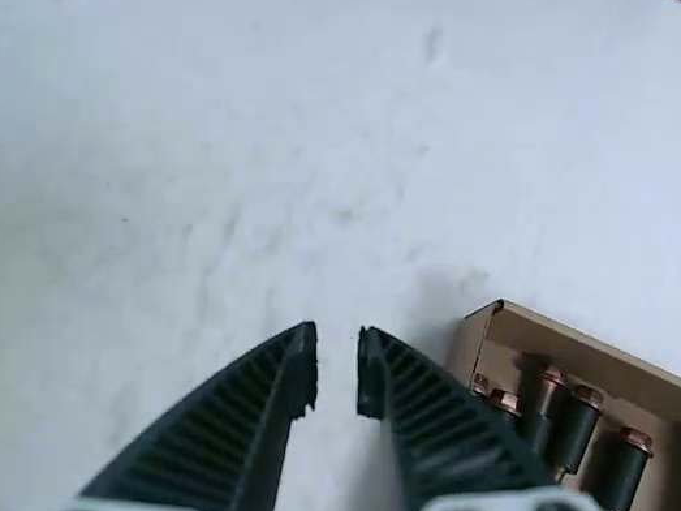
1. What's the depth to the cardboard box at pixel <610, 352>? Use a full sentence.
In camera coordinates, the cardboard box at pixel <610, 352> has a depth of 0.27 m.
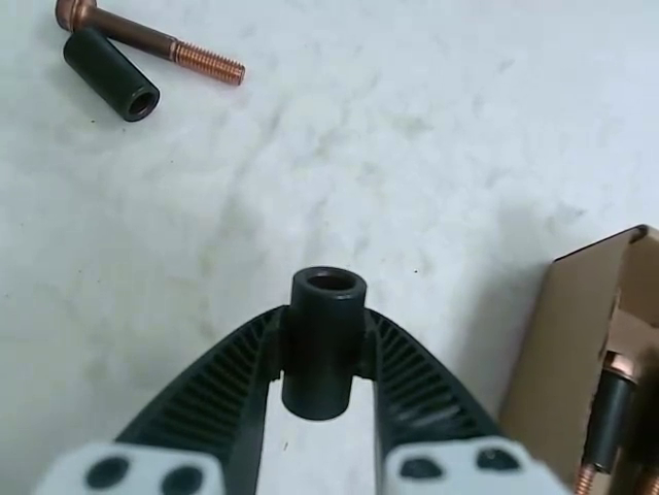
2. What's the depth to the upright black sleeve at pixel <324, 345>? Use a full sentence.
In camera coordinates, the upright black sleeve at pixel <324, 345> has a depth of 0.12 m.
